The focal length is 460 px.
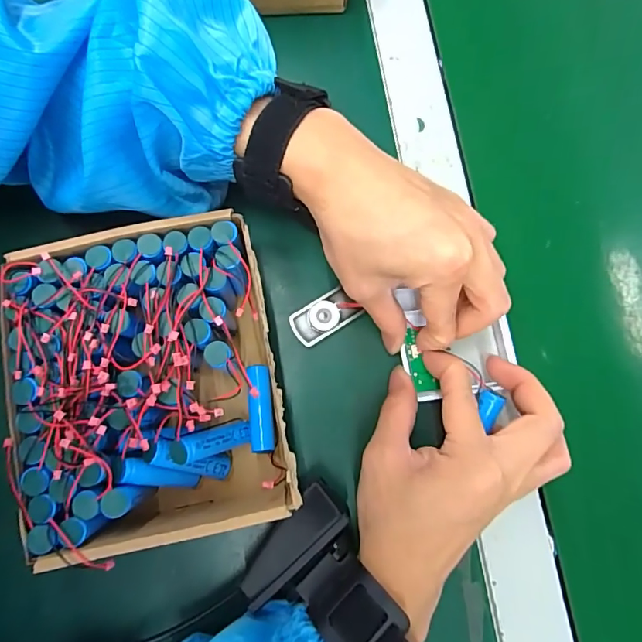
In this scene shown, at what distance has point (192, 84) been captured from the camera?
0.21 m

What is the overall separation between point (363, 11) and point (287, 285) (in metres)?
0.22

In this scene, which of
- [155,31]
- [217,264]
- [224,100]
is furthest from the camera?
[217,264]

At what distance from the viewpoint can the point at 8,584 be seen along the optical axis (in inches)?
10.53

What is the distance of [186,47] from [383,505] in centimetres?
23.8

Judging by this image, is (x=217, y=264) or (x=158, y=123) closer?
(x=158, y=123)

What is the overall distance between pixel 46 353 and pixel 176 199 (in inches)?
4.50

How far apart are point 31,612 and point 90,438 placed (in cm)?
13.4

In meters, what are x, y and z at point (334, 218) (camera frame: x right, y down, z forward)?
(0.006, -0.052, 0.229)

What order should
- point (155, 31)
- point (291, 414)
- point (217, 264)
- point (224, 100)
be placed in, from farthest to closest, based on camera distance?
point (291, 414) → point (217, 264) → point (224, 100) → point (155, 31)

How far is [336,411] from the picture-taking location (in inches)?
11.53

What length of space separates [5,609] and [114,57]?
317 mm

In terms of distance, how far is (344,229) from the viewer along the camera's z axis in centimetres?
22.9

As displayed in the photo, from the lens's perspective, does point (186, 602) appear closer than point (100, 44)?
No

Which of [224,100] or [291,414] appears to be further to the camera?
[291,414]

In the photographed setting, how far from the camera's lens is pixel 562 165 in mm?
418

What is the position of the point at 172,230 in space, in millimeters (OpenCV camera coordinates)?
(-83, -51, 250)

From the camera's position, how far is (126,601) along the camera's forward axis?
0.27 m

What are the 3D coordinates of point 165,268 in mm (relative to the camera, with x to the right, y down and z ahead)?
(-86, -30, 247)

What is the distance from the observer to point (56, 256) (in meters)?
0.24

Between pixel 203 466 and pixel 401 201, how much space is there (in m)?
0.18

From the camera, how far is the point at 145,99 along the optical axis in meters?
0.20

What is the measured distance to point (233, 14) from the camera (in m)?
0.23
